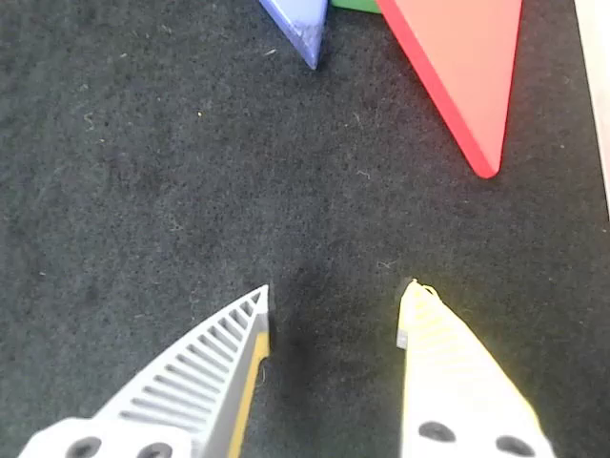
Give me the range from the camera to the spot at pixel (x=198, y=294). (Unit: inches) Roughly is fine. 5 inches
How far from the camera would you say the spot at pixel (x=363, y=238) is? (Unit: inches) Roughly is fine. 5 inches
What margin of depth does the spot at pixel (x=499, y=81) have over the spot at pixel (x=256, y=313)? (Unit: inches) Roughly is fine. 1 inch
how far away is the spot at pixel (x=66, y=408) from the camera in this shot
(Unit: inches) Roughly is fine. 5 inches
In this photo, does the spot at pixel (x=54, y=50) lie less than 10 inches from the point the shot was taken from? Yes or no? Yes
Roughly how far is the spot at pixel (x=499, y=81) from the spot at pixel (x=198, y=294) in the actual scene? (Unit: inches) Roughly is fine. 5 inches
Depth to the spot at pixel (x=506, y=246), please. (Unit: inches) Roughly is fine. 5 inches
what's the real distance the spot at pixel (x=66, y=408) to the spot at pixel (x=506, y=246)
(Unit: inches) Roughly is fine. 6 inches
